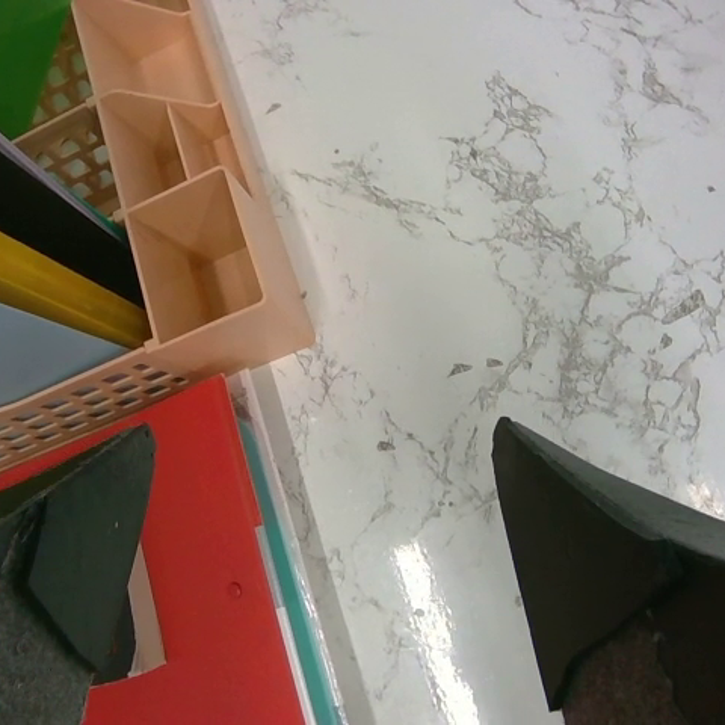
**Question:** Between the bare marble at pixel (x=538, y=197) and the red plastic folder at pixel (x=225, y=675), which object is the farther one from the gripper's fingertips?
Options: the red plastic folder | the bare marble
**Answer:** the bare marble

**Question:** Horizontally, is the gripper to the left or right of the peach desk organiser at pixel (x=189, y=290) in the frame?
Options: left | right
**Answer:** right

**Question:** Looking from the peach desk organiser at pixel (x=189, y=290) in the image, is the red plastic folder at pixel (x=225, y=675) up or down?
Options: up | down
**Answer:** down

**Question:** Does 0.08 m of forward motion overshoot the peach desk organiser at pixel (x=189, y=290), in terms of where the gripper's fingertips end up?
Options: Yes | No
**Answer:** No

